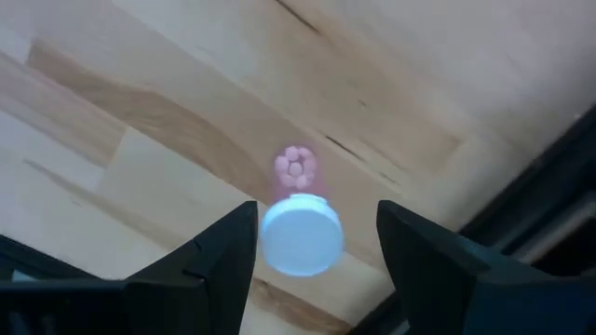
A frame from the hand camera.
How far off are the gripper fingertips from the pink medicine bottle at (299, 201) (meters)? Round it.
0.01 m
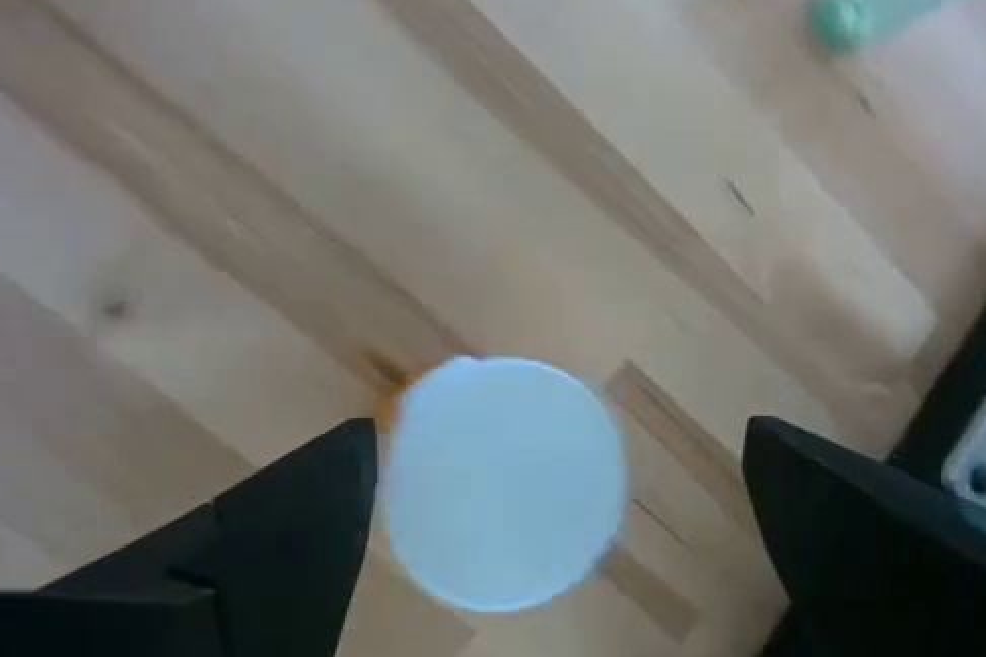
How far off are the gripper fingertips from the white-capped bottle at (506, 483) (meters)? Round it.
0.03 m
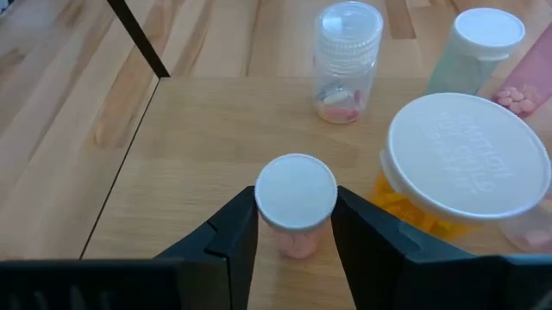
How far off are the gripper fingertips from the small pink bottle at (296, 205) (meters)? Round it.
0.02 m
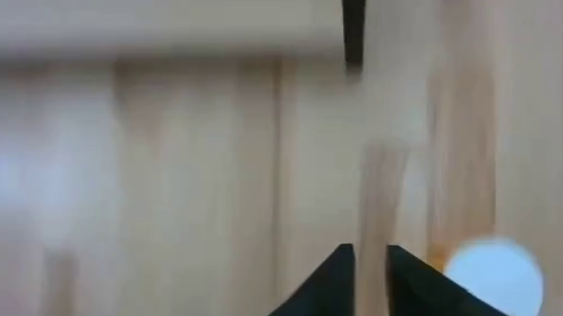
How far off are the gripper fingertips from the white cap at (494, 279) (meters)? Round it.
0.09 m
